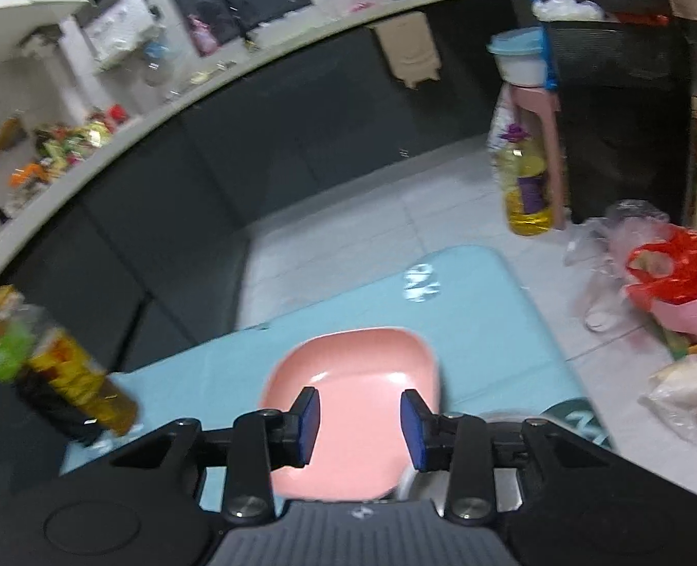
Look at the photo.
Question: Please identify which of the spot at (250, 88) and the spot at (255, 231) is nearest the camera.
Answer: spot at (250, 88)

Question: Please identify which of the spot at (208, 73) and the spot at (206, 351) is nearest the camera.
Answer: spot at (206, 351)

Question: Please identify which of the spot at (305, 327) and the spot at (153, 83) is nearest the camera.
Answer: spot at (305, 327)

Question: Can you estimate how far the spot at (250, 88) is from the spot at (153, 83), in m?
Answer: 0.71

